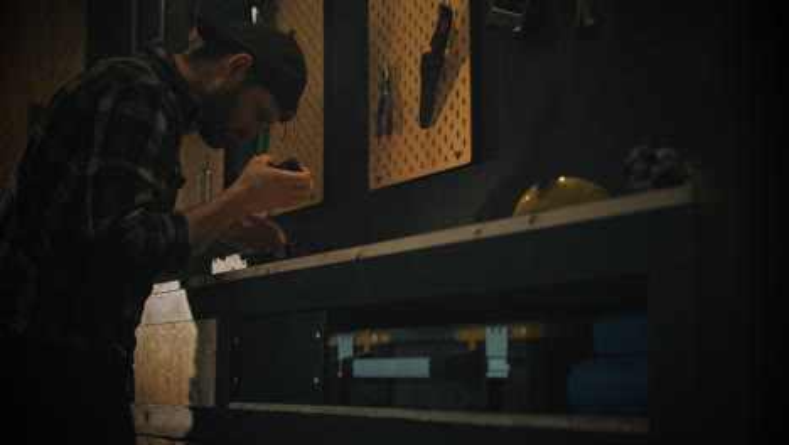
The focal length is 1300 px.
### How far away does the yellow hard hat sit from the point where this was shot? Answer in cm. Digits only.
335

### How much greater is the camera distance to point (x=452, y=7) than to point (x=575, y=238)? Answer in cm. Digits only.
124

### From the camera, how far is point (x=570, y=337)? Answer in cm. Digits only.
322

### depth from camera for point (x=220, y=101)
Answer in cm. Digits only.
401

